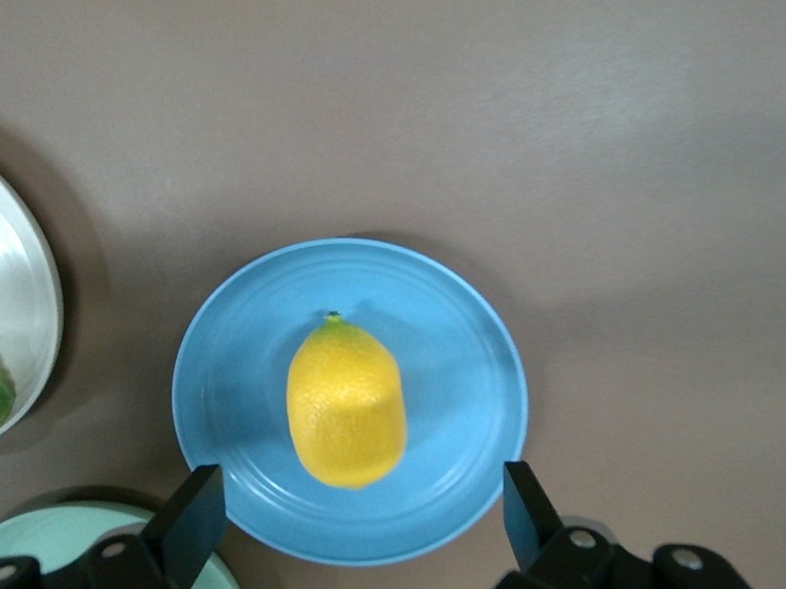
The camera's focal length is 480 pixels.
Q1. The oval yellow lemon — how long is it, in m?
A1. about 0.088 metres

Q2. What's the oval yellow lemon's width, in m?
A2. about 0.056 metres

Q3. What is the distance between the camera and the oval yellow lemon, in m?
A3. about 0.221 metres

